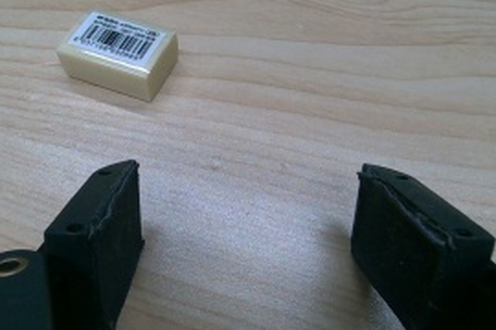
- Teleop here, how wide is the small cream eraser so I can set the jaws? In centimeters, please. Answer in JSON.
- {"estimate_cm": 2.3}
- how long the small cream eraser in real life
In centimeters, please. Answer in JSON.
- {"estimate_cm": 3.4}
